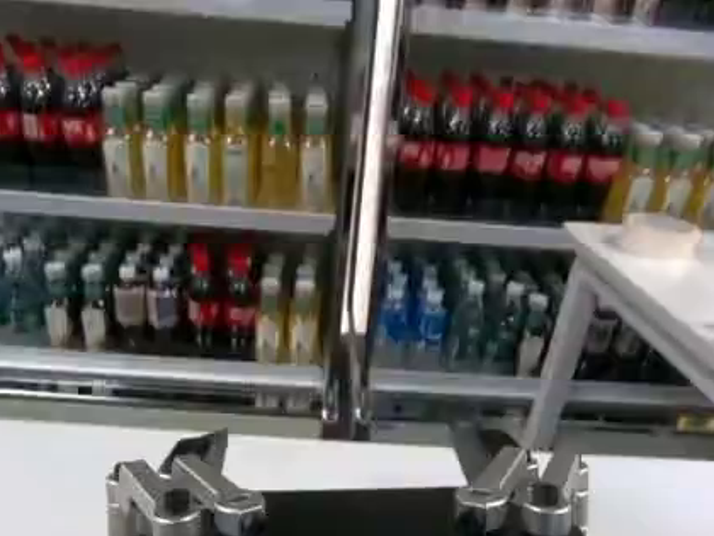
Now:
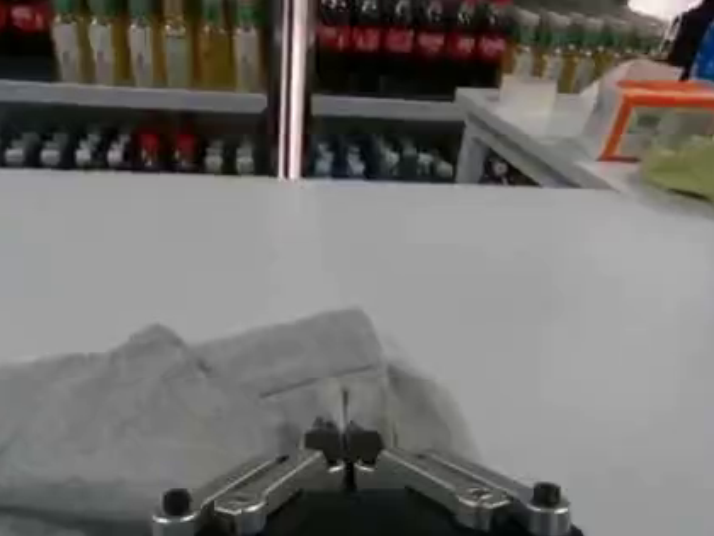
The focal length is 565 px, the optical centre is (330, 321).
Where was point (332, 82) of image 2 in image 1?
[411, 201]
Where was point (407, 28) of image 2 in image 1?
[502, 145]
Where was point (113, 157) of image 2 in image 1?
[159, 275]
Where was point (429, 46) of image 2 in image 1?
[527, 166]
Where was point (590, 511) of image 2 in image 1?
out of view
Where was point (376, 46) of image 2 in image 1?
[465, 165]
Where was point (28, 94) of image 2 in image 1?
[72, 209]
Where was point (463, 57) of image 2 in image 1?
[567, 178]
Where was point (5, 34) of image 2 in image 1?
[54, 148]
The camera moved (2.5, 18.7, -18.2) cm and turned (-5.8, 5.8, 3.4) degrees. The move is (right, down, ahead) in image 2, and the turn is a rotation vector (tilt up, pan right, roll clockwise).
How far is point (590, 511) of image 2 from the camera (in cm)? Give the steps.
Match in image 1: out of view, so can't triangulate
Estimated depth ≈ 24.0 cm
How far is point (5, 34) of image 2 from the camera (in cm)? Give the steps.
Match in image 1: (54, 148)
Lens distortion: small
With the camera's turn undone = (54, 148) rotated by (5.8, -5.8, -3.4) degrees = (-46, 91)
Disparity in y = 91 − 34 = 57 px
Pixels from centre = 91 − 321 = -230 px
Depth = (focal length × move down − pixels from centre × move ahead) / disparity = (565 × 18.7 − (-230) × (-18.2)) / 57 = (10565.5 − 4186) / 57 = 6379.5 / 57 = 111.9 cm
